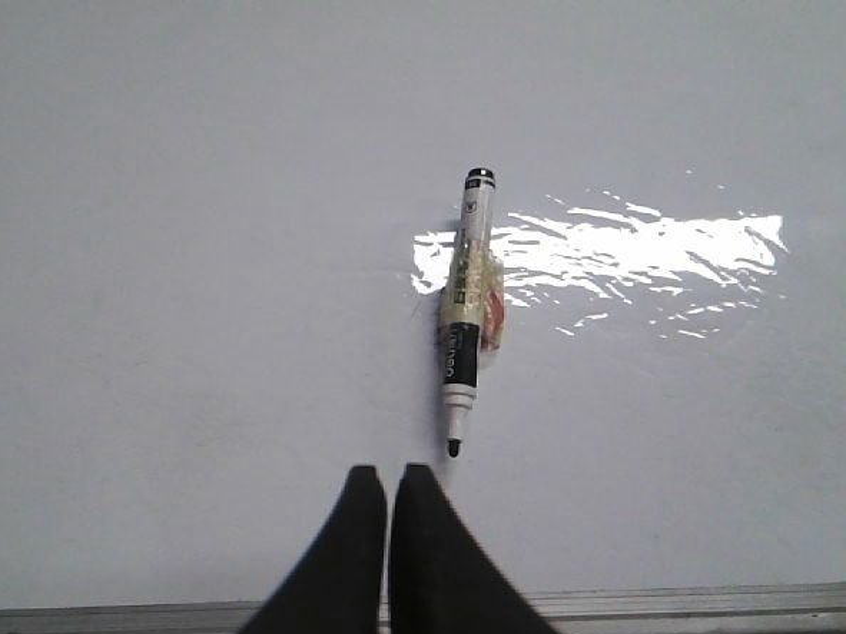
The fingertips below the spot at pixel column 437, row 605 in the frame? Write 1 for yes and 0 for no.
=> 0
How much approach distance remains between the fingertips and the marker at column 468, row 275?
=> approx. 20.2 cm
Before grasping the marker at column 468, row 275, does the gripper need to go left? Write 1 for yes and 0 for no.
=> 0
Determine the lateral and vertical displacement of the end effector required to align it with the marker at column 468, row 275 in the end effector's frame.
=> right: 3.9 cm, down: 2.2 cm
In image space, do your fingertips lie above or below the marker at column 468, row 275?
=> below
